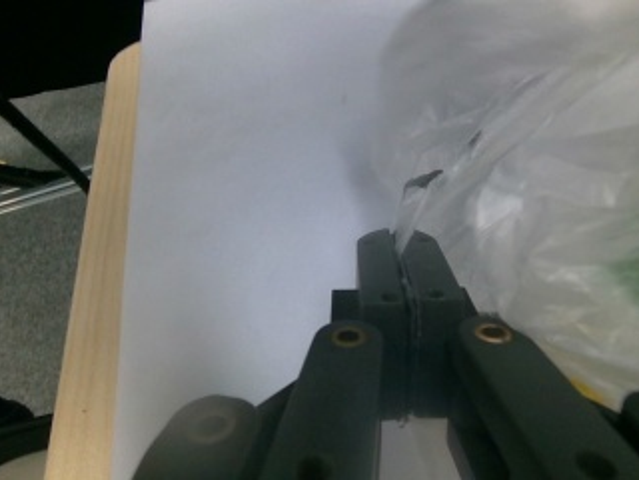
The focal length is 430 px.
(1) What distance is point 62,189 from the camera at in centimetres?
Solution: 123.9
(2) What's the camera's distance to point 74,447 in centimetres?
Solution: 15.9
(3) Which one's further back, point 332,207 or point 26,275?
Solution: point 26,275
(4) how far point 332,207 from point 292,285
In centimetres, please.
Solution: 3.7
(5) quick check: point 280,383 or point 242,203 closer to cam?
Solution: point 280,383
(6) Estimate, in the real 3D scene, the distance from point 26,275 to point 74,447. In centimetres, please.
Solution: 114.6
